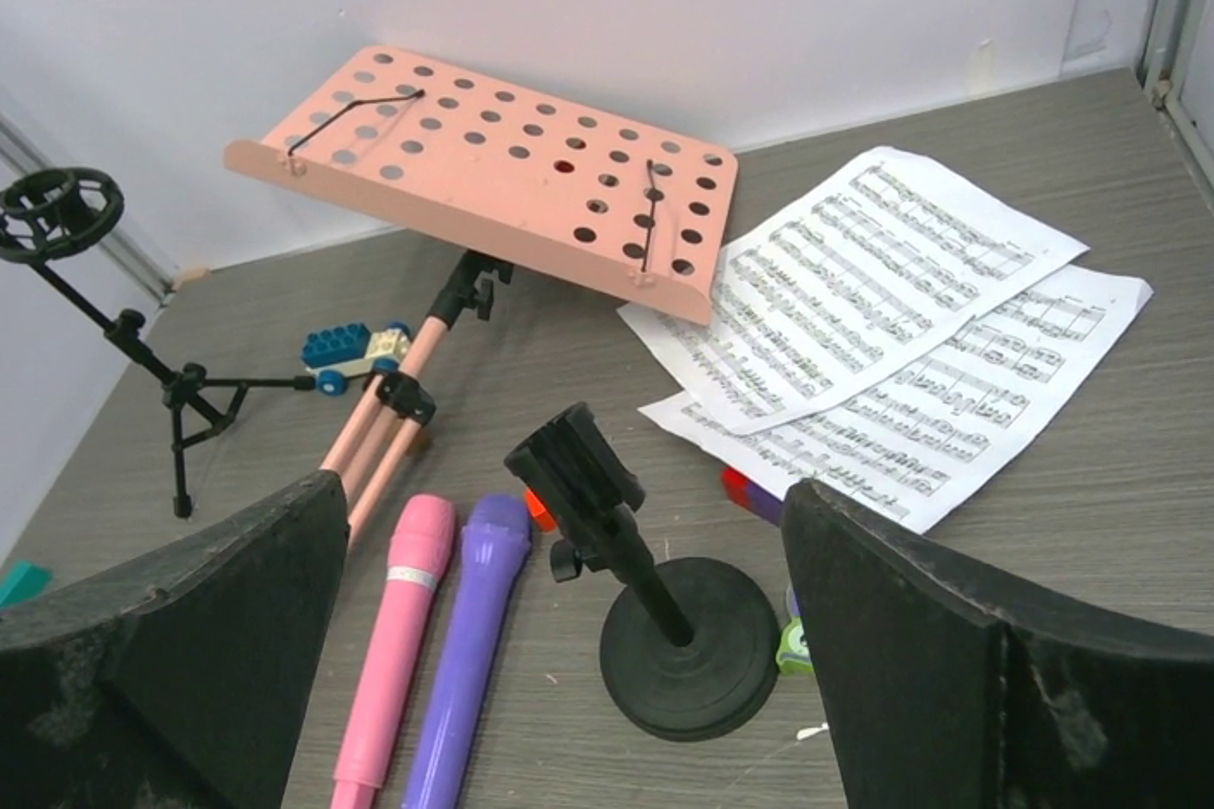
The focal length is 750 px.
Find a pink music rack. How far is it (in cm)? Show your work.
Location: (494, 163)
Edge pixels: (303, 102), (720, 239)
Size in the image = sqrt((720 - 303)^2 + (239 - 102)^2) = 439 px
Actual size ≈ 39.2 cm
Distance from the camera = focal length * actual size / size in the image = 750 * 39.2 / 439 = 67.0 cm
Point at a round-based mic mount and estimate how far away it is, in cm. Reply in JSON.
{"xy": [700, 663], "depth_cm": 43.3}
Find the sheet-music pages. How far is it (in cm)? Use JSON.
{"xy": [873, 309], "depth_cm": 56.7}
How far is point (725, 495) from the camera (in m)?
0.519
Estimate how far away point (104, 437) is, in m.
0.853
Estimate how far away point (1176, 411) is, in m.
0.443
